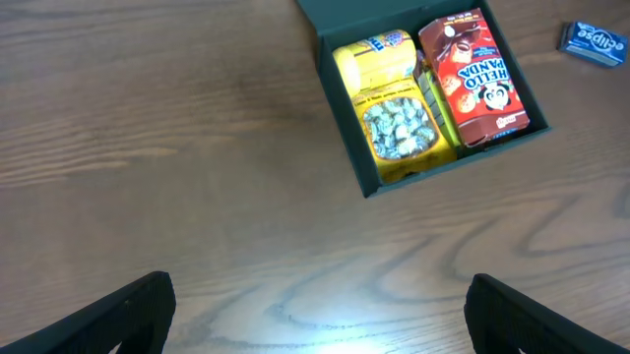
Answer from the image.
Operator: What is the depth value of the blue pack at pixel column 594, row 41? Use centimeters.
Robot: I'd estimate 41.9 centimeters.
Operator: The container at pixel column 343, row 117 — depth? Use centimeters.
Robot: Estimated at 37.9 centimeters.
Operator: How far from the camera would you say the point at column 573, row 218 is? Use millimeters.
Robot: Somewhere near 399 millimeters.
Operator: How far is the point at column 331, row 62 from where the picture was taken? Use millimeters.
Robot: Maybe 356 millimeters.
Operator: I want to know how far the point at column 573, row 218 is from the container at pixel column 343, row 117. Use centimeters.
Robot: They're about 31.8 centimeters apart.
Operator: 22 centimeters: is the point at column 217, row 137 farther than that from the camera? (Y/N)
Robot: Y
